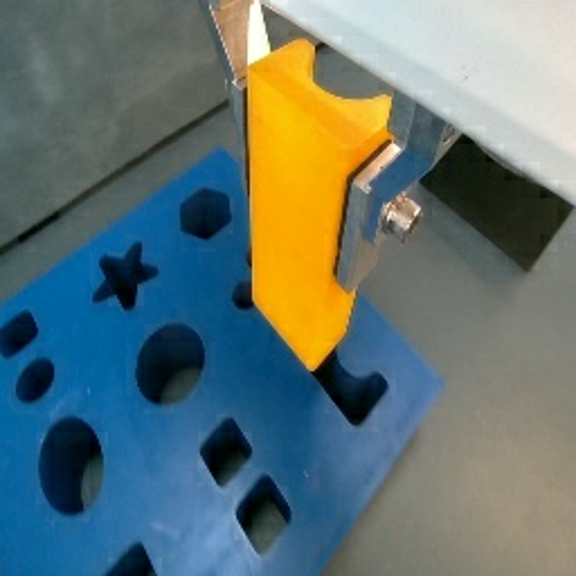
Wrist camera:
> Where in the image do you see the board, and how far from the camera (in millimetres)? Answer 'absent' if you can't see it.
<136, 484>, 190 millimeters
